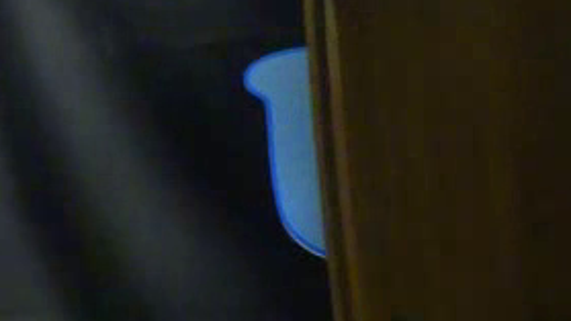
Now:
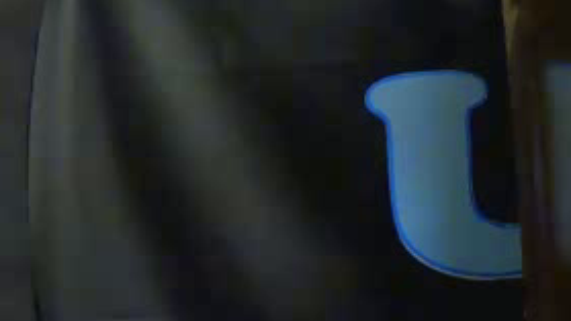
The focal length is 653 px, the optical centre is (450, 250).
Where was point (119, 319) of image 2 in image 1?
[12, 317]
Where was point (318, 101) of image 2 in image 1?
[198, 84]
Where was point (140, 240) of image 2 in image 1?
[29, 235]
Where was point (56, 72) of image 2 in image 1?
out of view
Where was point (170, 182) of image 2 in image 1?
[56, 175]
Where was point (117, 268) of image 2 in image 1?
[9, 265]
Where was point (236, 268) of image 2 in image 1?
[121, 262]
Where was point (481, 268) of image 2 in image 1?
hidden
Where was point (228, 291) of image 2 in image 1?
[115, 286]
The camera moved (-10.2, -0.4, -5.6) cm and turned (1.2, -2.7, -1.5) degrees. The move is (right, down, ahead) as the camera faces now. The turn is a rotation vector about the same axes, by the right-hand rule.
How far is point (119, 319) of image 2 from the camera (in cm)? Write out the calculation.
Same point in image 1: (12, 317)
Lens distortion: too large to triangulate
Depth ~ 83.3 cm
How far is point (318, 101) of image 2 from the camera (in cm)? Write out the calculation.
Same point in image 1: (198, 84)
Lens distortion: too large to triangulate
Depth ~ 82.8 cm
